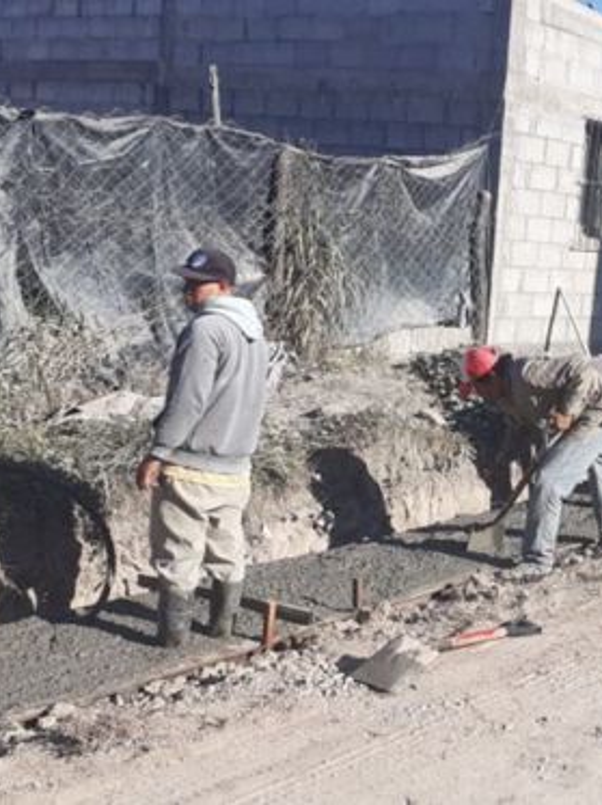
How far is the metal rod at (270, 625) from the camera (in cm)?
585.9
